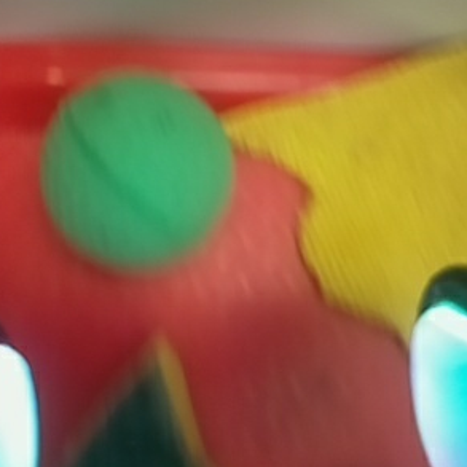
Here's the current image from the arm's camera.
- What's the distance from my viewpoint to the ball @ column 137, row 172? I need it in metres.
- Somewhere near 0.097 metres.
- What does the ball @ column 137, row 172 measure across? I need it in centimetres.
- My estimate is 3.8 centimetres.
